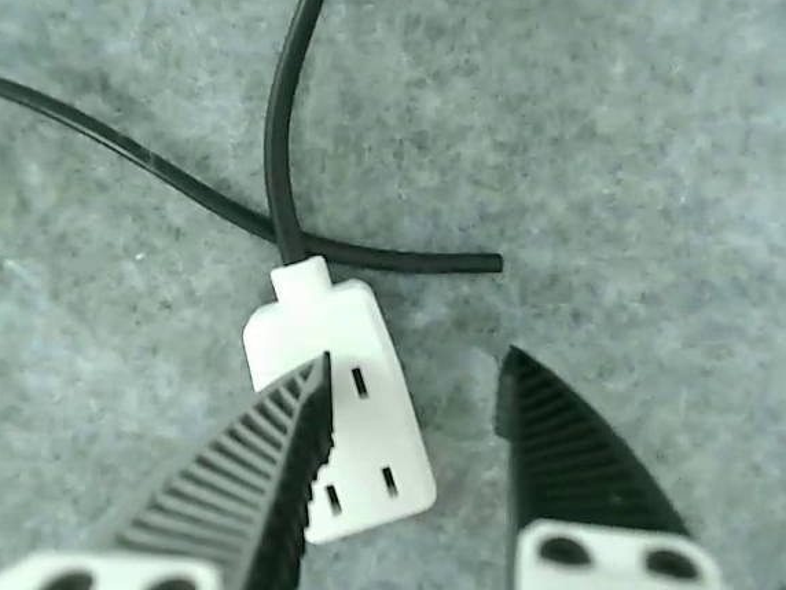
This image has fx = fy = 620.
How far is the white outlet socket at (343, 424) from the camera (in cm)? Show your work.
Real size: about 5.5 cm
Opposite edges: (290, 265), (377, 525)
Size in the image = sqrt((377 - 290)^2 + (525 - 265)^2) = 274 px
Depth = focal length * real size / size in the image = 620 * 5.5 / 274 = 12.4 cm
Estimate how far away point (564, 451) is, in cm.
9.5
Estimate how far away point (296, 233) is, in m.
0.134
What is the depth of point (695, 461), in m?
0.157
